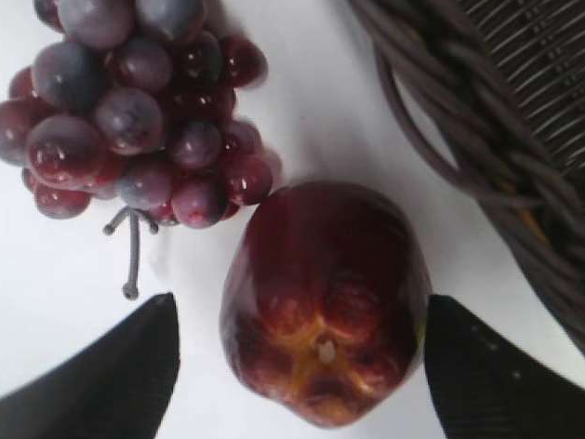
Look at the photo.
[request] Give the pixel coordinates of an apple.
[reply] x=325, y=299
[request] Can you tell how far the spot at pixel x=448, y=302 is from the camera? Round it. Spell it out.
[reply] eleven centimetres
